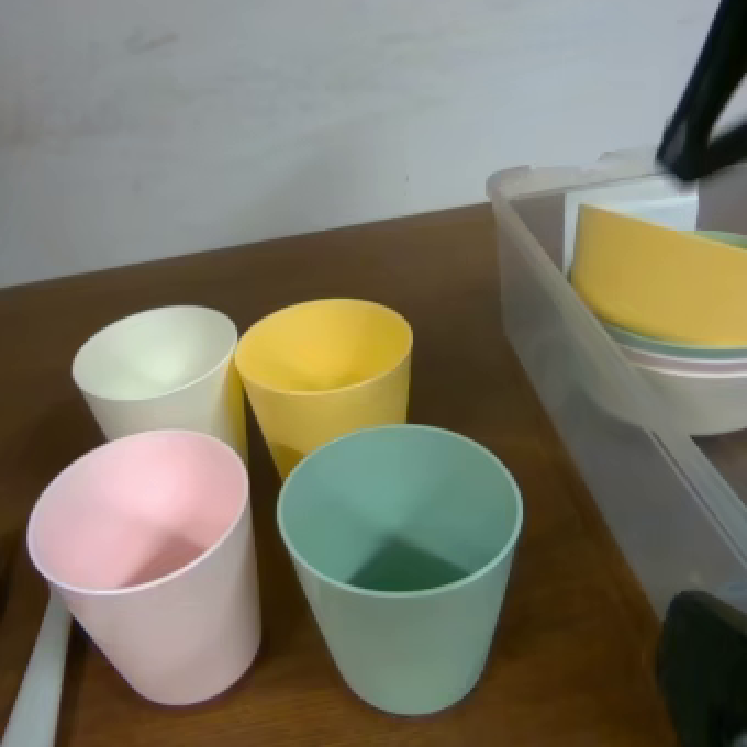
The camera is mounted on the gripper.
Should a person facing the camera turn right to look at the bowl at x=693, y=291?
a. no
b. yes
a.

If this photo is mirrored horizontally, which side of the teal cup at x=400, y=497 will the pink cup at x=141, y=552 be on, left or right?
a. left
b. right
b.

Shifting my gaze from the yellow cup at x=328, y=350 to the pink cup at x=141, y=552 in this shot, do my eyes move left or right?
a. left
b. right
a.

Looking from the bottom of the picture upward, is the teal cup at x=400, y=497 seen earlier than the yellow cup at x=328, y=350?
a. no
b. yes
b.

